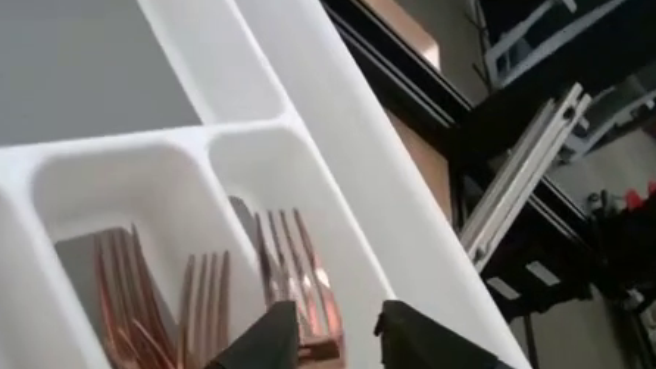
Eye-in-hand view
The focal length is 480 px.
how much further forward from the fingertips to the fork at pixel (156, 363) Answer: about 0.028m
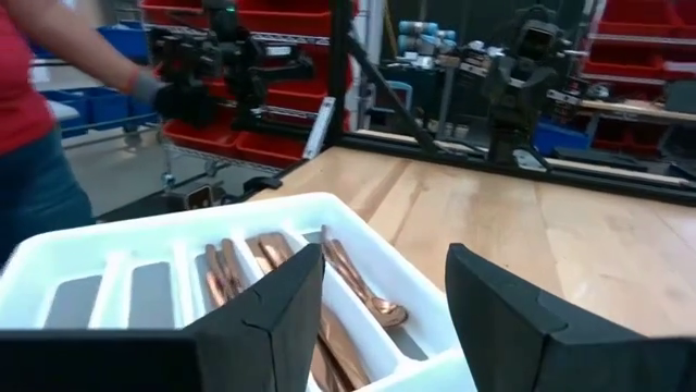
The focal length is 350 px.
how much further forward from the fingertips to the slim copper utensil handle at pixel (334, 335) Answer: about 0.129m
